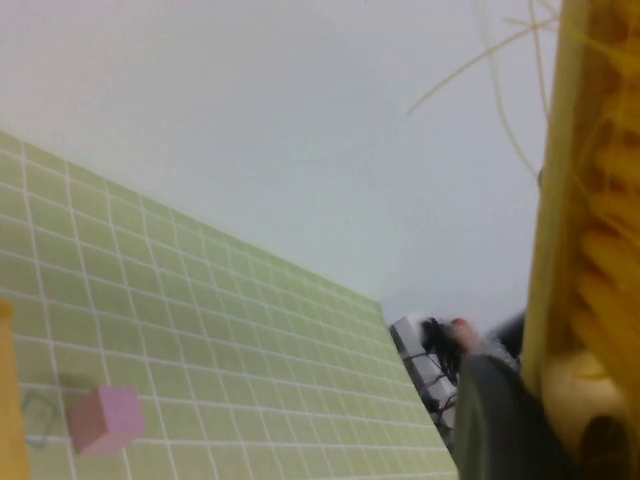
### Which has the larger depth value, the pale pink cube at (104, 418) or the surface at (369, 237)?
the surface at (369, 237)

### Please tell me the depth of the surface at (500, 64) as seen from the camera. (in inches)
27.5in

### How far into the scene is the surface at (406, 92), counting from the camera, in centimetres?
68.5cm

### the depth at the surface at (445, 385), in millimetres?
1166mm

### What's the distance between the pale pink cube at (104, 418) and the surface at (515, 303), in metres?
0.997m

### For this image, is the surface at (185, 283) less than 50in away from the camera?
yep

